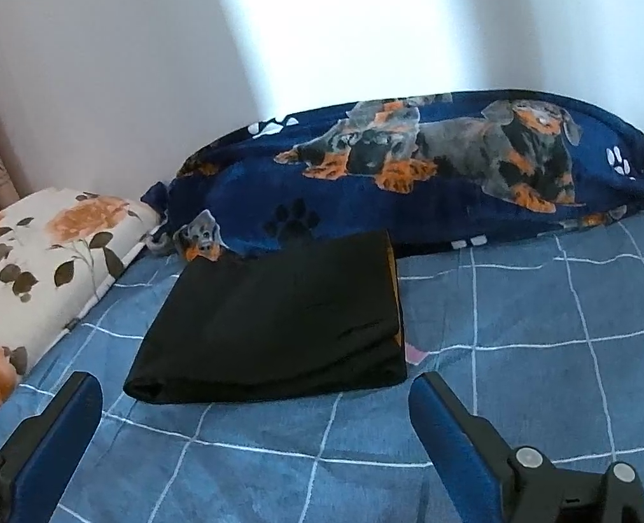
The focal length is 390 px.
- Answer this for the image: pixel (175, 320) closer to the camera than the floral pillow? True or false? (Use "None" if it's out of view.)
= true
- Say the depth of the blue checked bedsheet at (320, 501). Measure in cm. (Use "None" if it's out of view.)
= 25.9
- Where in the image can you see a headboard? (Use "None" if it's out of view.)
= None
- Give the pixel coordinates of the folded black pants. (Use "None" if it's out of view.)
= (277, 324)
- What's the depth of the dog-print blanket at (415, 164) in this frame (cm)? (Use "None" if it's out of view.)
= 47.9
